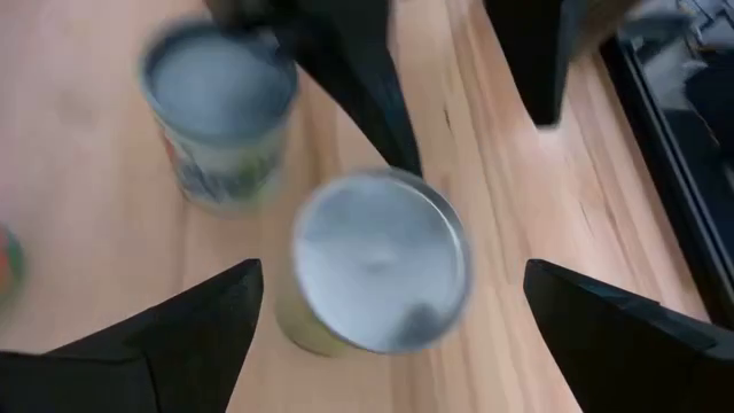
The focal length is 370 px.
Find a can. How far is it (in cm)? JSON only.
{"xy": [220, 79], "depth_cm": 16.2}
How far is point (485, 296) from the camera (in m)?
0.248
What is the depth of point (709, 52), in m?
2.110
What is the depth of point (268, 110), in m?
0.163
